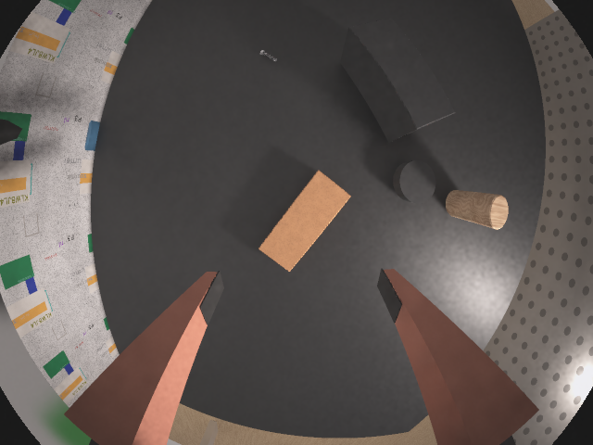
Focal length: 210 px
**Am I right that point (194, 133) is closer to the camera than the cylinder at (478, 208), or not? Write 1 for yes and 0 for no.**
0

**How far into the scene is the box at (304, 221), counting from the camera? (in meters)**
The box at (304, 221) sits about 0.214 meters away.

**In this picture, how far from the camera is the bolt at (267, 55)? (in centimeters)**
Its depth is about 19.8 centimeters.

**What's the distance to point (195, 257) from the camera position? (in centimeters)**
About 25.5 centimeters from the camera.

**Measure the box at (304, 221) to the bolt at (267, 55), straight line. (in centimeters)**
Somewhere around 20.7 centimeters.

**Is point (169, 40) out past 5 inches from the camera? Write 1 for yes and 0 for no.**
1

